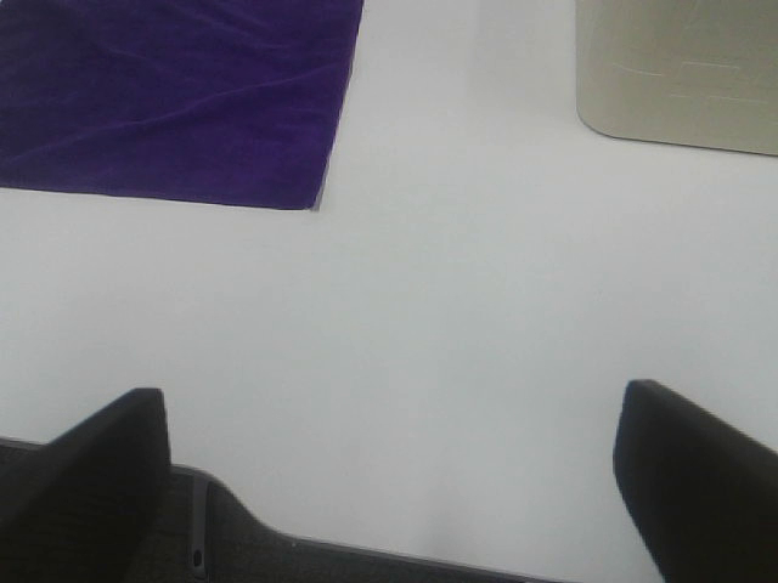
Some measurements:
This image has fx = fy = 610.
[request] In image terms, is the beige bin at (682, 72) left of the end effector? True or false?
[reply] False.
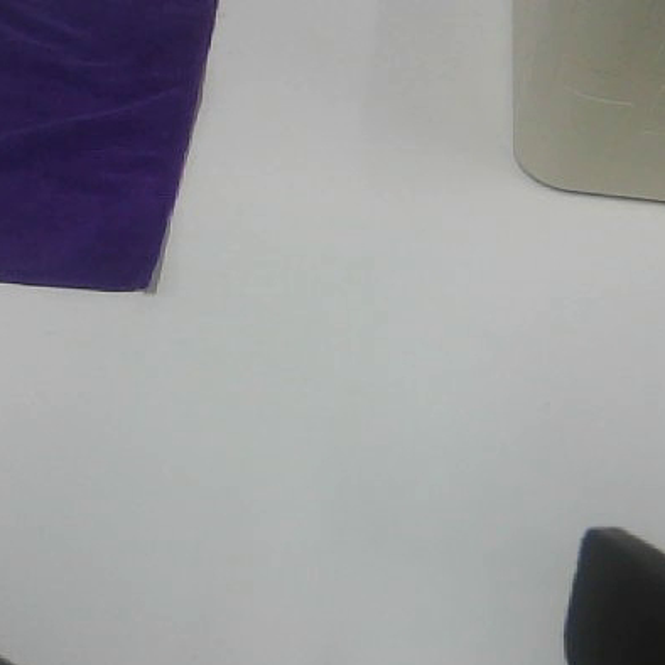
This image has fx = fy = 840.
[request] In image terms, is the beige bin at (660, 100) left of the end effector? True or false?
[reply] False.
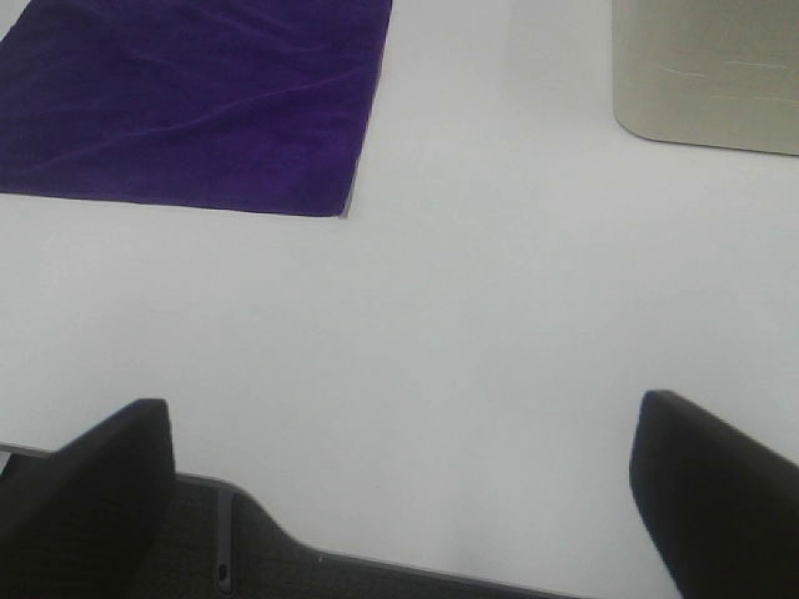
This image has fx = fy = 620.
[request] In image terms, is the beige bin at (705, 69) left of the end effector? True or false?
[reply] False.
